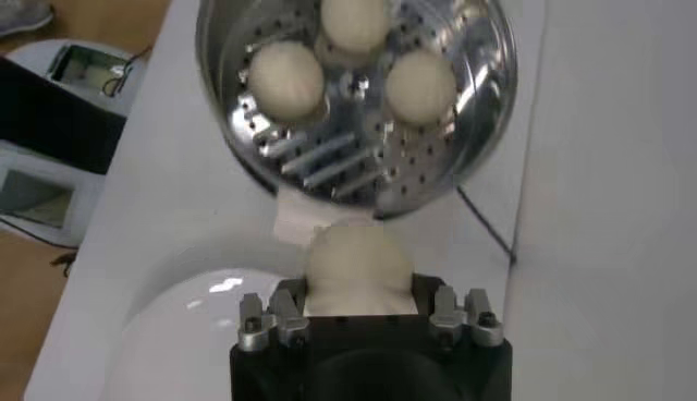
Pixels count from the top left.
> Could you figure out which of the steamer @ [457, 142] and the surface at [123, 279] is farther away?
Farther: the surface at [123, 279]
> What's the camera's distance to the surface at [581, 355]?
Approximately 377 mm.
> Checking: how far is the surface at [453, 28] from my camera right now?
The camera is 385 mm from the surface at [453, 28].
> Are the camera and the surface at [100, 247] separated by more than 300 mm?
Yes.
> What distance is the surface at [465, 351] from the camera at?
I'd say 142 mm.
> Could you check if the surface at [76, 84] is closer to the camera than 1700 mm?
Yes.
